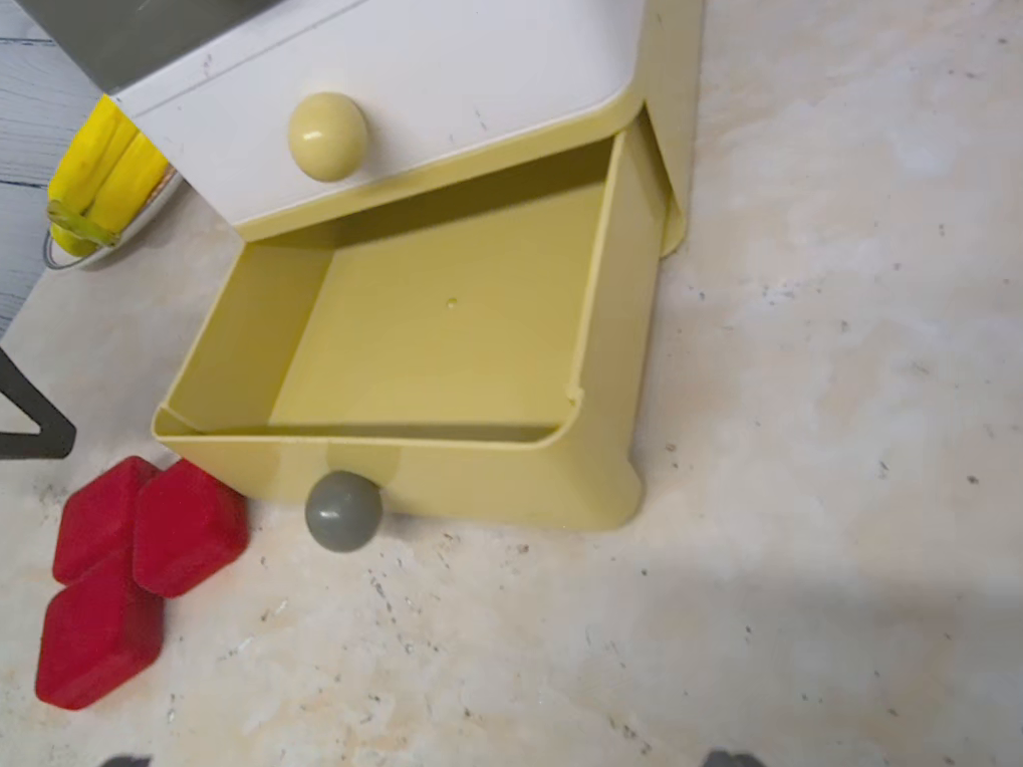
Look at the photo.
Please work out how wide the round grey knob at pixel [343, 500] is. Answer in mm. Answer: Close to 27 millimeters.
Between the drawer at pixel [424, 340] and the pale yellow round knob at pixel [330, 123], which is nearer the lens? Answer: the pale yellow round knob
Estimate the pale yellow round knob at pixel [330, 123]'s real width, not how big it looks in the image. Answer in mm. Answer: Probably around 28 millimeters.
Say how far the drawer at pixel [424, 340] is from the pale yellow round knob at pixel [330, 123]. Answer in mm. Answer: Around 105 millimeters.
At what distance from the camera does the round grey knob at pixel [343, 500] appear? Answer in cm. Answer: It's 23.9 centimeters away.
